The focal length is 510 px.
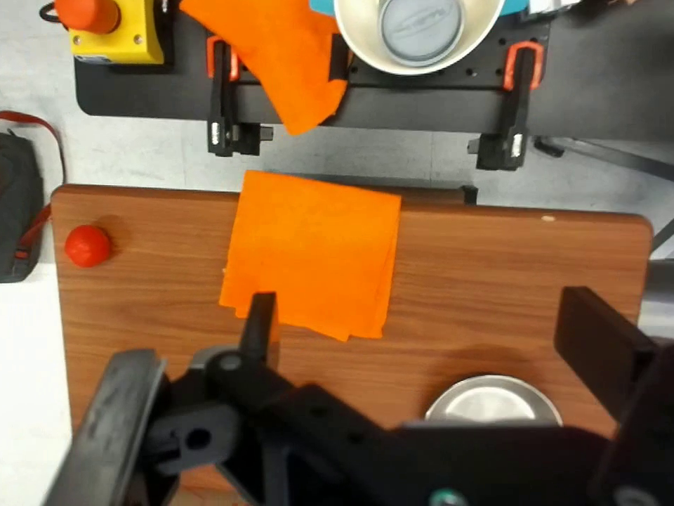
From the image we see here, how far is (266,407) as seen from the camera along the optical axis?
0.093 m

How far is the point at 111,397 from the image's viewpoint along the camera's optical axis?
0.328 feet

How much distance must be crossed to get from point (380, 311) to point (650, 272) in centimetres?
39.5

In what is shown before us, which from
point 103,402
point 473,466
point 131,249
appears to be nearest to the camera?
point 473,466

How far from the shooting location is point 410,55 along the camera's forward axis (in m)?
0.398

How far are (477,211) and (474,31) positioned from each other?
166mm

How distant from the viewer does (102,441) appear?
89 millimetres

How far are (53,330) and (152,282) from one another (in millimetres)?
1034

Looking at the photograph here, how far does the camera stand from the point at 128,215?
52.6 centimetres

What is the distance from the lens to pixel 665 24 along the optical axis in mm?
439

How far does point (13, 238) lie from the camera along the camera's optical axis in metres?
1.229

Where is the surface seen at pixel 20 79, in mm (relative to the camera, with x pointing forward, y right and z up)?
(1222, -756, 414)

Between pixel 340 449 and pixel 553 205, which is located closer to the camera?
pixel 340 449

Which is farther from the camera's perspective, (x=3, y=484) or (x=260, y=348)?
(x=3, y=484)

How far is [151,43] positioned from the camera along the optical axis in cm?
44.1

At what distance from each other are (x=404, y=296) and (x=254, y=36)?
0.920 feet

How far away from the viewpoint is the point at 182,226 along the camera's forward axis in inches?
20.62

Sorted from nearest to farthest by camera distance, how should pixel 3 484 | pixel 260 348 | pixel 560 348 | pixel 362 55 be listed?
pixel 260 348
pixel 560 348
pixel 362 55
pixel 3 484

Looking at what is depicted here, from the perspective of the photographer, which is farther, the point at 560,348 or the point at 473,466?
the point at 560,348

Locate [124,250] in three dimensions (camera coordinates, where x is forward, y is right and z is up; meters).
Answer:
(0.537, -0.223, 0.003)

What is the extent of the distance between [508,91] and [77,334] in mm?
509

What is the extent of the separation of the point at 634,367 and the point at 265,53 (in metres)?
0.388

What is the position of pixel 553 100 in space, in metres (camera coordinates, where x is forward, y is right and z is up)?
(0.463, 0.193, 0.136)
